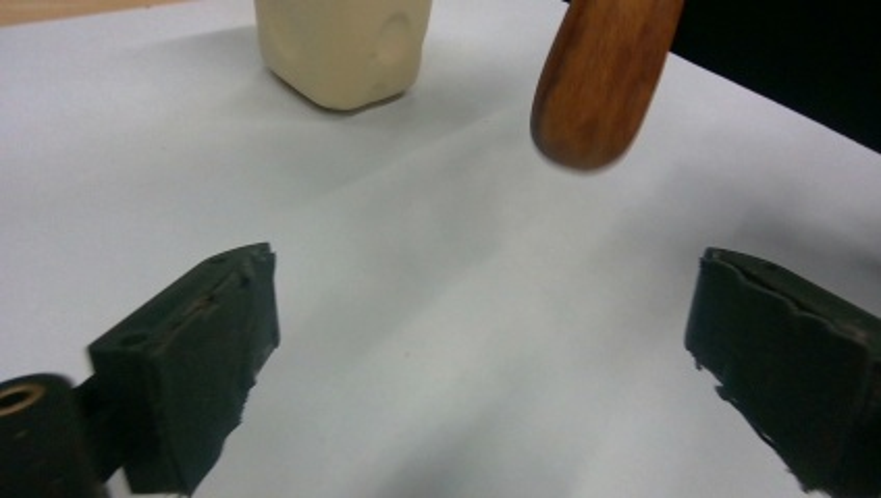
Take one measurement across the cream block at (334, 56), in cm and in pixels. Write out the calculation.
Actual size ≈ 9.8 cm
Endpoints: (262, 56), (420, 56)
Size in the image = 420 - 262 = 158 px
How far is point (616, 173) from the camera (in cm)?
29.9
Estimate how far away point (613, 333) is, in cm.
21.0
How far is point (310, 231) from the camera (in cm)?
21.3
